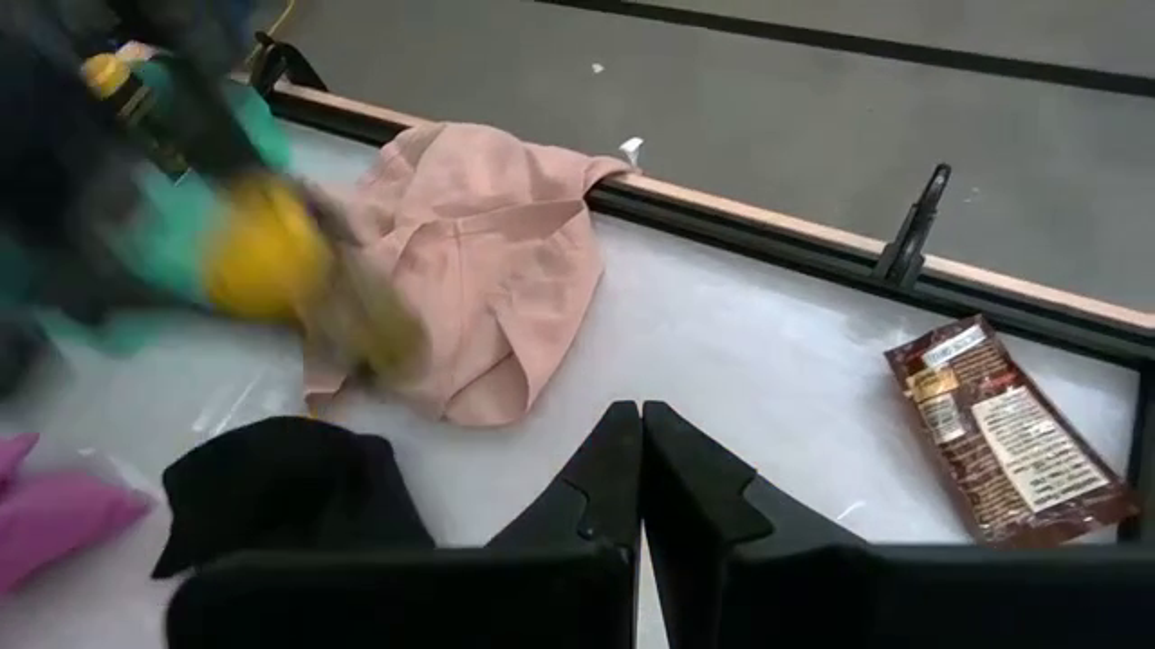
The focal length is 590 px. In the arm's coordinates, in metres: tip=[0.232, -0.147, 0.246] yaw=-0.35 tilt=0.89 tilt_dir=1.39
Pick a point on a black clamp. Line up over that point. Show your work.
Black clamp: at (899, 262)
Spot straight below the gripper: (699, 577)
Offset right in the picture ≈ 0.141 m
Offset up in the picture ≈ 0.177 m
Picture right, in the arm's axes = (cos(yaw), sin(yaw)) = (cos(-0.35), sin(-0.35)) = (0.939, -0.343)
Picture up, in the arm's axes = (-sin(yaw), cos(yaw)) = (0.343, 0.939)
Move = offset right × picture right + offset up × picture up = 0.141 × (0.939, -0.343) + 0.177 × (0.343, 0.939) = (0.193, 0.118) m
New position = tip + move = (0.232, -0.147) + (0.193, 0.118) = (0.425, -0.029) m
Distance to move = √(0.193² + 0.118²) = 0.226 m
Lined up to begin with (within 0.02 m)? 0.226 ≥ 0.02, so no
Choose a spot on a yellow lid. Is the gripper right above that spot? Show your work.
Yellow lid: at (105, 71)
Spot straight below the gripper: (699, 577)
Offset right in the picture ≈ -0.196 m
Offset up in the picture ≈ 0.152 m
Picture right, in the arm's axes = (cos(yaw), sin(yaw)) = (cos(-0.35), sin(-0.35)) = (0.939, -0.343)
Picture up, in the arm's axes = (-sin(yaw), cos(yaw)) = (0.343, 0.939)
Move = offset right × picture right + offset up × picture up = -0.196 × (0.939, -0.343) + 0.152 × (0.343, 0.939) = (-0.132, 0.210) m
New position = tip + move = (0.232, -0.147) + (-0.132, 0.210) = (0.100, 0.063) m
Distance to move = √((-0.132)² + 0.210²) = 0.248 m
Lined up (within 0.02 m)? 0.248 ≥ 0.02, so no
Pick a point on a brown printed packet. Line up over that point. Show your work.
Brown printed packet: at (1036, 489)
Spot straight below the gripper: (699, 577)
Offset right in the picture ≈ 0.185 m
Offset up in the picture ≈ 0.040 m
Picture right, in the arm's axes = (cos(yaw), sin(yaw)) = (cos(-0.35), sin(-0.35)) = (0.939, -0.343)
Picture up, in the arm's axes = (-sin(yaw), cos(yaw)) = (0.343, 0.939)
Move = offset right × picture right + offset up × picture up = 0.185 × (0.939, -0.343) + 0.040 × (0.343, 0.939) = (0.187, -0.026) m
New position = tip + move = (0.232, -0.147) + (0.187, -0.026) = (0.419, -0.173) m
Distance to move = √(0.187² + (-0.026)²) = 0.189 m
Lined up to begin with (within 0.02 m)? 0.189 ≥ 0.02, so no
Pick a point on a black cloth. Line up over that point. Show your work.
Black cloth: at (291, 485)
Spot straight below the gripper: (699, 577)
Offset right in the picture ≈ -0.230 m
Offset up in the picture ≈ 0.048 m
Picture right, in the arm's axes = (cos(yaw), sin(yaw)) = (cos(-0.35), sin(-0.35)) = (0.939, -0.343)
Picture up, in the arm's axes = (-sin(yaw), cos(yaw)) = (0.343, 0.939)
Move = offset right × picture right + offset up × picture up = -0.230 × (0.939, -0.343) + 0.048 × (0.343, 0.939) = (-0.200, 0.124) m
New position = tip + move = (0.232, -0.147) + (-0.200, 0.124) = (0.032, -0.023) m
Distance to move = √((-0.200)² + 0.124²) = 0.235 m
Lined up to begin with (within 0.02 m)? 0.235 ≥ 0.02, so no
